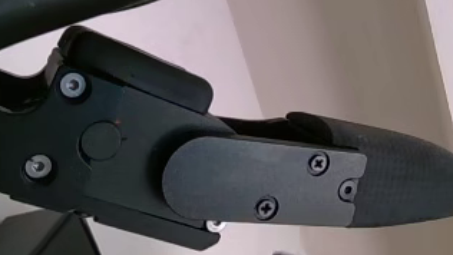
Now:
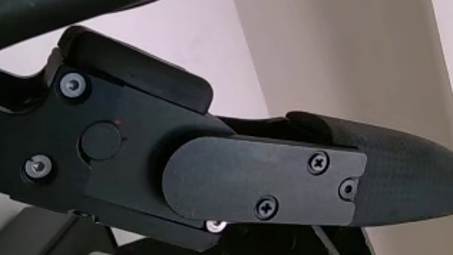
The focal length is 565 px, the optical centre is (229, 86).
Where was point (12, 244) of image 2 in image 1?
out of view
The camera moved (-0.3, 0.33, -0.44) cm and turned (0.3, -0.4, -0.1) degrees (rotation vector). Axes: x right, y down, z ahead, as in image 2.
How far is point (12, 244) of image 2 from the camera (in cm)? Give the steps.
In image 1: out of view, so can't triangulate
Estimated depth ≈ 17.0 cm
